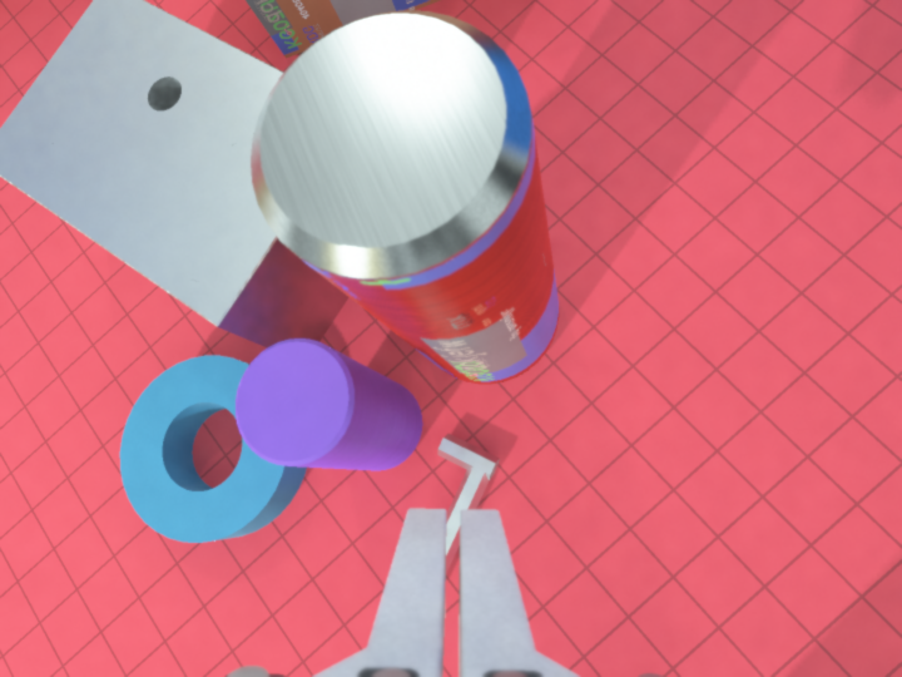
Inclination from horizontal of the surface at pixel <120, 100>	0°
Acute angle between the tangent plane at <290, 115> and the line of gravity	90°
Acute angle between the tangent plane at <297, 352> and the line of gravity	90°
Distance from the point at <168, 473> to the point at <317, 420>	0.10 m
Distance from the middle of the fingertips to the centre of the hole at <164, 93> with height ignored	0.18 m
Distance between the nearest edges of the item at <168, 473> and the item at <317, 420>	0.01 m
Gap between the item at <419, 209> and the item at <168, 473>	0.05 m
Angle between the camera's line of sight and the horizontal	73°
